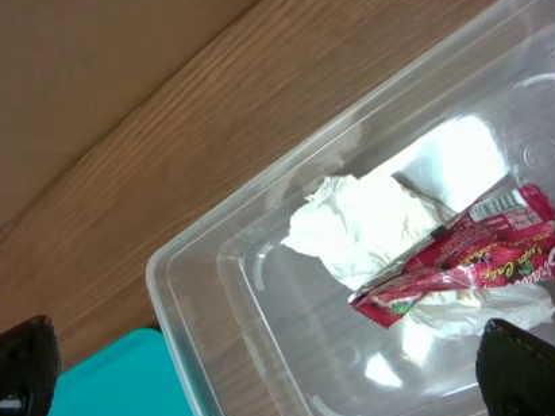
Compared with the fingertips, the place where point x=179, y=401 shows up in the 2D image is lower.
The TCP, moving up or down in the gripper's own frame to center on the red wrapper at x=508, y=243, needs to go 6.6 cm down.
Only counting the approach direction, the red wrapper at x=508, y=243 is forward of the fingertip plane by 14.1 cm.
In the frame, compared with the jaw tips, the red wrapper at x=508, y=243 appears higher.
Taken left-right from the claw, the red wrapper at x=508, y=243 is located 13.8 cm right.
